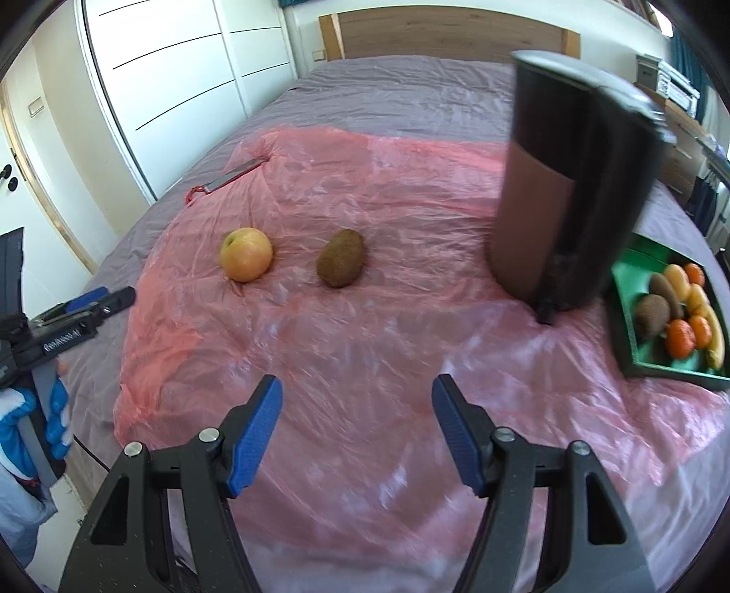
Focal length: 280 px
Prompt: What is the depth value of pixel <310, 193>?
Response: Approx. 381 mm

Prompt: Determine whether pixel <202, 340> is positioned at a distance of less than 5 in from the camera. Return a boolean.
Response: False

